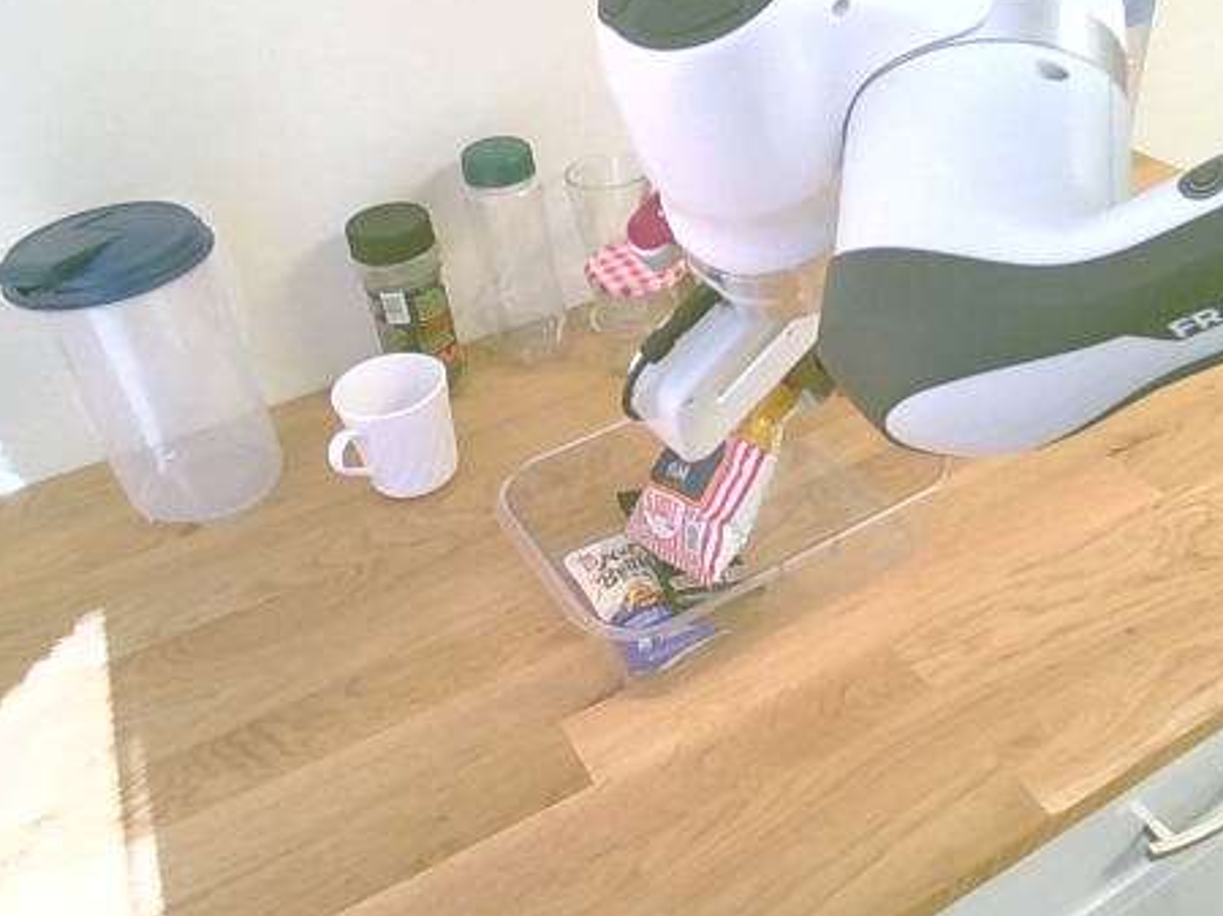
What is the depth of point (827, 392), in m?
0.630
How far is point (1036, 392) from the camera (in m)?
0.313
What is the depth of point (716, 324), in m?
0.482
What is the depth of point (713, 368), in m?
0.480
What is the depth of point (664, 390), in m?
0.480
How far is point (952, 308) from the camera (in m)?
0.303
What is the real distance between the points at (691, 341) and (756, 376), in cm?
5.3
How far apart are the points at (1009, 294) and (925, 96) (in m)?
0.078
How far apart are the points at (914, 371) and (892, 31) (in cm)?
10.8
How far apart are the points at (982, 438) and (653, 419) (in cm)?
20.5
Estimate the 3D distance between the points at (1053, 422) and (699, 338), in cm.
19.3
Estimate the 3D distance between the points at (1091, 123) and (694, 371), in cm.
20.5
